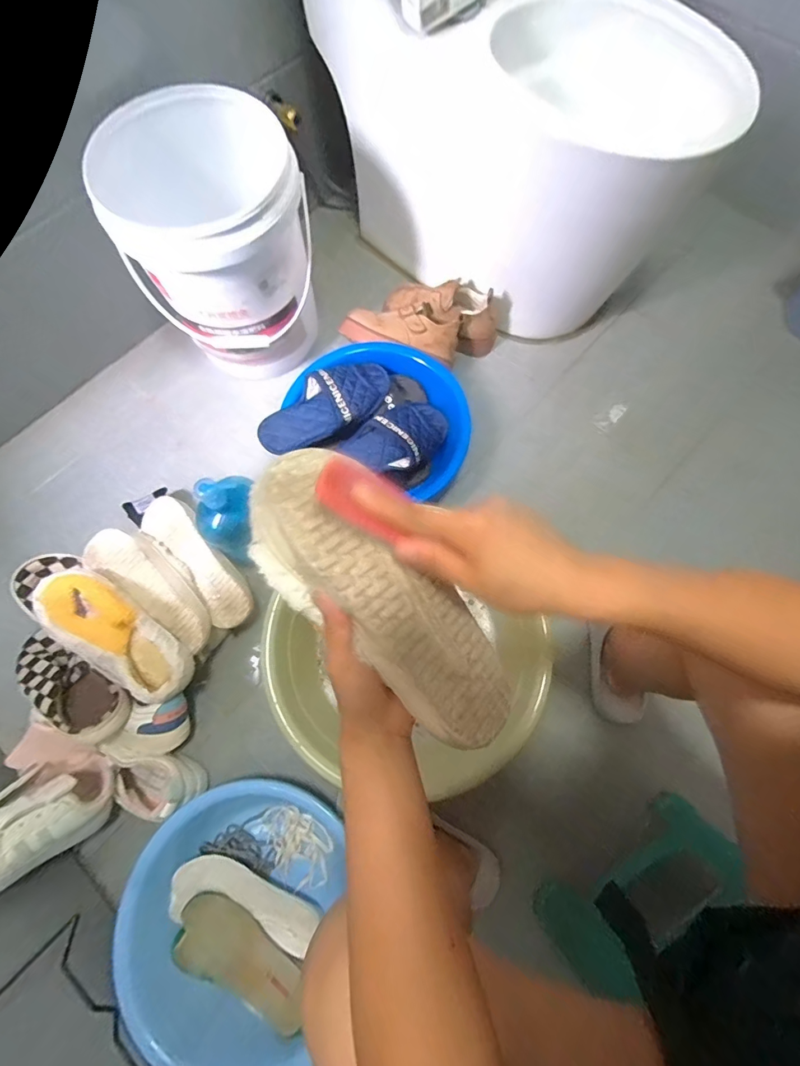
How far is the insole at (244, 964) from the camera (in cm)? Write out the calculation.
Edge pixels: (181, 918), (300, 996)
Actual span across the view ≈ 19.8 cm
Span in the image = √((300 − 181)² + (996 − 918)²) = 142 px
Focal length ≈ 440 px
Depth = focal length × actual span ÷ span in the image = 440 × 19.8 ÷ 142 = 61.4 cm
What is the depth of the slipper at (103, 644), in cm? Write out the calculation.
Edge pixels: (43, 579), (184, 688)
Actual span across the view ≈ 25.4 cm
Span in the image = √((184 − 43)² + (688 − 579)²) = 178 px
Depth = focal length × actual span ÷ span in the image = 440 × 25.4 ÷ 178 = 62.8 cm
